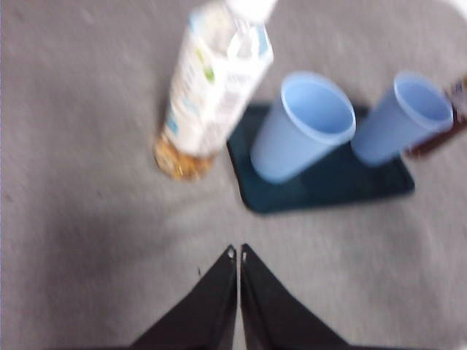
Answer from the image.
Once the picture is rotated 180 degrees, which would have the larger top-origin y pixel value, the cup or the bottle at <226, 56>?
The bottle.
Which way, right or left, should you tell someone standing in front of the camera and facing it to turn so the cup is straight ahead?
Left.
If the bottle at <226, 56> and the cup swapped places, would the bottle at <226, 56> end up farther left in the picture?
No.
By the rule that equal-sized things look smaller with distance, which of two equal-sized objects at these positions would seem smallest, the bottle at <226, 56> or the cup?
The cup.
